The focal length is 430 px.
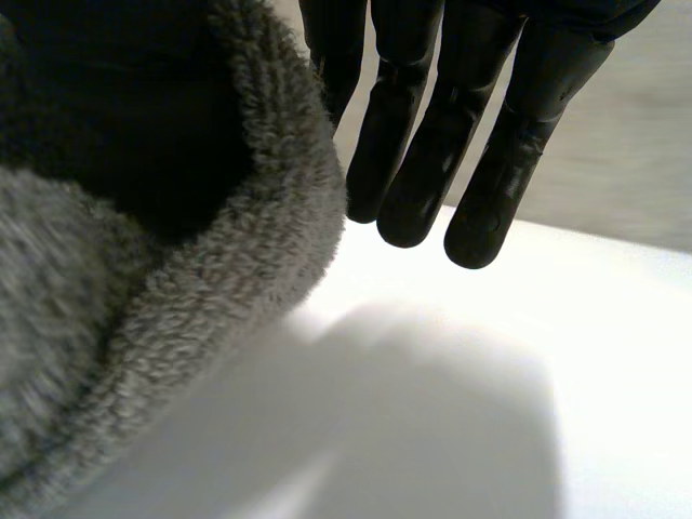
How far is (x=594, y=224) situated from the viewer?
0.511 meters

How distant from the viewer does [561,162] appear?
1.678 ft

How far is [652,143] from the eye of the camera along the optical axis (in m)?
0.470

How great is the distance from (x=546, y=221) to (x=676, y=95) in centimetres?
18.2

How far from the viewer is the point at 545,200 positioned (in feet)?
1.735

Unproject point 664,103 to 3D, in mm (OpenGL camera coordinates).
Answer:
(349, 166, -457)

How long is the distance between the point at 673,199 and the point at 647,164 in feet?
0.159

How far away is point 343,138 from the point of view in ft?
2.036

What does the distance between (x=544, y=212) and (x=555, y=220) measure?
0.016 metres

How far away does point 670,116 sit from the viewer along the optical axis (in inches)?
18.01

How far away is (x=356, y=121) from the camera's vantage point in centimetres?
60.5

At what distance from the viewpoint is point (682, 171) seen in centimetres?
46.5

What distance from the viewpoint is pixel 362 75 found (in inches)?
22.87

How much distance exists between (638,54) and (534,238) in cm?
23.1

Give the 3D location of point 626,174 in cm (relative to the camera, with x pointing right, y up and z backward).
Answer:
(32.8, 9.4, -48.7)

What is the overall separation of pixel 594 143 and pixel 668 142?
0.072 m

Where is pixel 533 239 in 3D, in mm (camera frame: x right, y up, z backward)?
(202, 17, -449)
